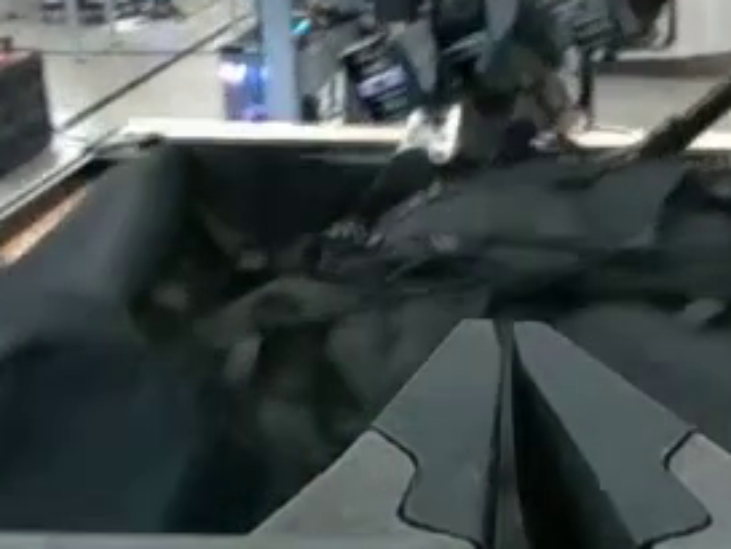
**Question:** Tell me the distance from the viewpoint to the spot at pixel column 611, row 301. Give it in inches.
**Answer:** 12.0 inches

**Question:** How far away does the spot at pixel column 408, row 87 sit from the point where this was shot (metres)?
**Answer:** 0.572 metres

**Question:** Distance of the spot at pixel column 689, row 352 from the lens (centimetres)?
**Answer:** 27.0 centimetres

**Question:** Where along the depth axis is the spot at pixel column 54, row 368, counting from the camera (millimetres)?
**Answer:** 249 millimetres

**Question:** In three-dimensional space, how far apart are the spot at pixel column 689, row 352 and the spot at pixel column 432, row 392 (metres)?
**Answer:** 0.211 metres

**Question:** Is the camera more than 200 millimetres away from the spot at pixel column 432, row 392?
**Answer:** No

